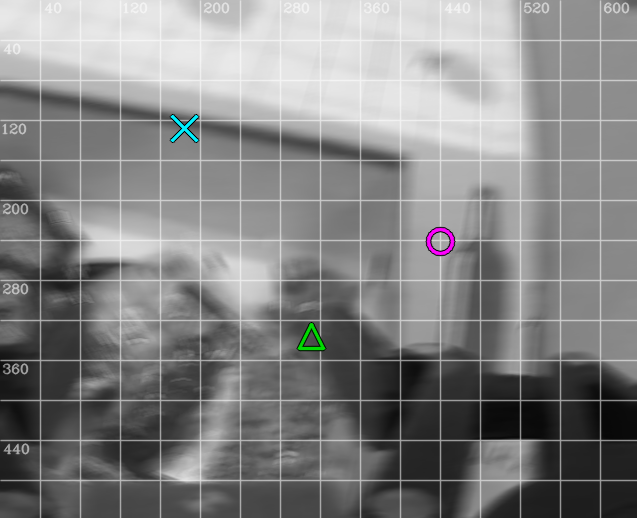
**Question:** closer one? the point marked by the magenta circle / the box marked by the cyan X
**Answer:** the box marked by the cyan X

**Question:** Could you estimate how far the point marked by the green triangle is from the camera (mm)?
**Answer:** 394 millimetres

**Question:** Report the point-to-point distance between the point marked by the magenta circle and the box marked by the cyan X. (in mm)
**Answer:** 206 millimetres

